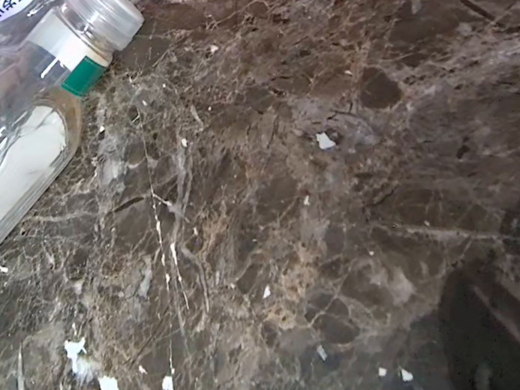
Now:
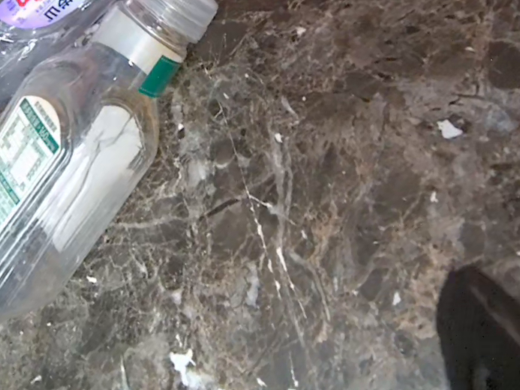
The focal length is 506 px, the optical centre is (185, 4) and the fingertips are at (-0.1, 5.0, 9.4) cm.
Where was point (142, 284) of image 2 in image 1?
[48, 275]
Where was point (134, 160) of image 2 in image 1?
[57, 157]
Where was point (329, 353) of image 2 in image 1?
[204, 342]
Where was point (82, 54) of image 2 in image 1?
[15, 49]
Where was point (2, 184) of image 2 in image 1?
out of view
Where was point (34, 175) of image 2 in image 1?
out of view
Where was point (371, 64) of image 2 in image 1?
[268, 81]
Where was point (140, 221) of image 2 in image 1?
[55, 215]
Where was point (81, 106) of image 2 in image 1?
[6, 93]
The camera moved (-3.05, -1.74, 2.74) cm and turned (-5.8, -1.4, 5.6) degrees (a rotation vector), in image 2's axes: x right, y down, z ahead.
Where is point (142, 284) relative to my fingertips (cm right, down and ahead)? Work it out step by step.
Match in image 1: (48, 275)
Lens distortion: small
With the camera's turn undone = (48, 275) rotated by (5.8, 1.4, -5.6) degrees = (91, 222)
Shift in y = 222 - 284 = -62 px
Pixels from centre = 222 - 4 = 218 px
Depth = (focal length * move down - pixels from centre * move ahead) / shift = (506 * (-1.74) - 218 * 2.74) / (-62) = (-880.44 - 597.32) / (-62) = -1477.76 / (-62) = 23.8 cm
Right of the camera ~ -2.1 cm
Down from the camera ~ 12.3 cm
From the fingertips = (right, down, depth) - fingertips = (-2.1, 12.3, 23.8) - (-0.1, 5.0, 9.4) = (-2.0, 7.3, 14.4) cm
Between the fingers? no
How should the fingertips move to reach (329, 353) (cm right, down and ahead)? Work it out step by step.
Match in image 1: (204, 342)
Lens distortion: small
With the camera's turn undone = (204, 342) rotated by (5.8, 1.4, -5.6) degrees = (244, 269)
Shift in x = 244 - 329 = -85 px
Pixels from centre = 244 - 185 = 59 px
Depth = (focal length * move right - pixels from centre * move ahead) / shift = (506 * (-3.05) - 59 * 2.74) / (-85) = (-1543.3 - 161.66) / (-85) = -1704.96 / (-85) = 20.1 cm
Right of the camera ~ 5.7 cm
Down from the camera ~ 13.0 cm
From the fingertips = (right, down, depth) - fingertips = (5.7, 13.0, 20.1) - (-0.1, 5.0, 9.4) = (5.8, 8.0, 10.7) cm
Between the fingers? no
